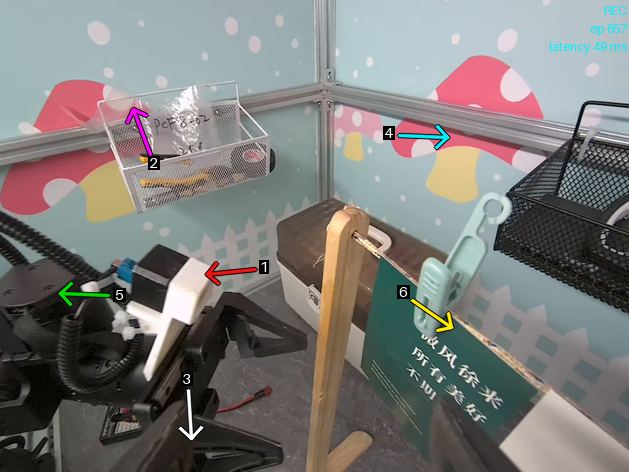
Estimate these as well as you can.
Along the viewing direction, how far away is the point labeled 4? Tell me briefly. Depth: 60.5 centimetres.
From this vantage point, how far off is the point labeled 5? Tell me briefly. Depth: 20.6 centimetres.
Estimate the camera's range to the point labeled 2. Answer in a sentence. I'd say 54.4 centimetres.
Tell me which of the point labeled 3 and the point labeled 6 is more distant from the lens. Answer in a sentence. My answer is the point labeled 6.
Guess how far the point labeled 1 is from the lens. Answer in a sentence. It's 21.5 centimetres away.
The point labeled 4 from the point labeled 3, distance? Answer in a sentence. That's roughly 62.6 centimetres.
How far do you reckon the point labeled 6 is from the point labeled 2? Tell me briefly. Roughly 58.3 centimetres in a straight line.
